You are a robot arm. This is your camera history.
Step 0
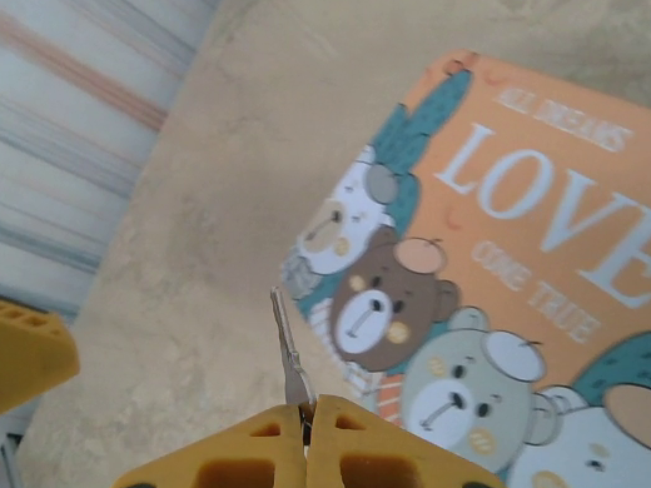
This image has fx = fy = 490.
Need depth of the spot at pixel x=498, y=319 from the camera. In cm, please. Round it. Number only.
15
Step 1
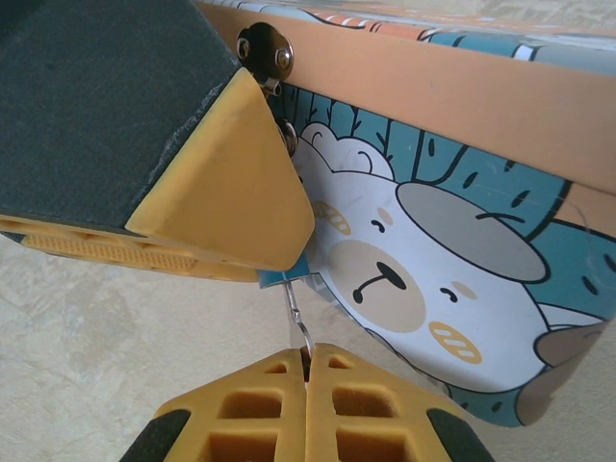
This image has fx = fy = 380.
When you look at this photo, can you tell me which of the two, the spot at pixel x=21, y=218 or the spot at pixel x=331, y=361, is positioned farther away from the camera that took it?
spot at pixel x=331, y=361
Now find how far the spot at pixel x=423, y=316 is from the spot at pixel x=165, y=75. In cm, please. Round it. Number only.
7
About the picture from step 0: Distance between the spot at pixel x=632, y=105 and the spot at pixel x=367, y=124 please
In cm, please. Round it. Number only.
21
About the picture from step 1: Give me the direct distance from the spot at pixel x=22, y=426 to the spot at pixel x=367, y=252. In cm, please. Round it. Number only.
21
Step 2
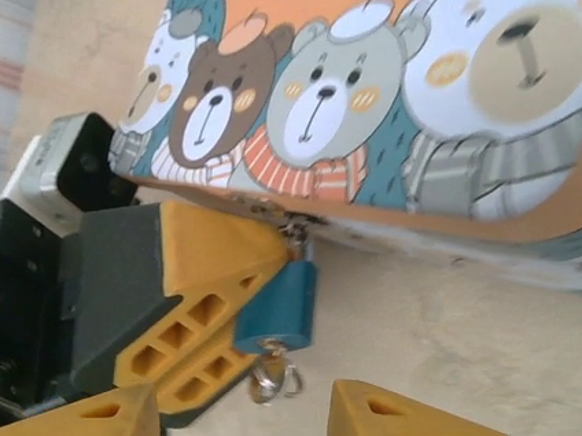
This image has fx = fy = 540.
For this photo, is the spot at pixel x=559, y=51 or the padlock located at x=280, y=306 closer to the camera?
spot at pixel x=559, y=51
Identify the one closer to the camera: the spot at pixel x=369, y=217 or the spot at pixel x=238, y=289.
spot at pixel x=369, y=217
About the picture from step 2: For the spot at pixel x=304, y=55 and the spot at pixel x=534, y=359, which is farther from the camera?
spot at pixel x=534, y=359
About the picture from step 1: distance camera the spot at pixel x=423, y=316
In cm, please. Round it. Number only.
9
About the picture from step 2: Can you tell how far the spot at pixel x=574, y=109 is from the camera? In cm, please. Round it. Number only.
10
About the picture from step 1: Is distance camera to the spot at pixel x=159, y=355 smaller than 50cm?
yes
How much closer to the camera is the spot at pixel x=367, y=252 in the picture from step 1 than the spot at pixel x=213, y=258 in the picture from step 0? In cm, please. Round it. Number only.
34
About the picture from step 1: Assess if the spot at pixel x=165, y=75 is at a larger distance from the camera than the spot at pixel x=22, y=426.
no
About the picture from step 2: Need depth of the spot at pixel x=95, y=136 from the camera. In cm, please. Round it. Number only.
22
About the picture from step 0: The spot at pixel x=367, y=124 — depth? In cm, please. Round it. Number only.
35
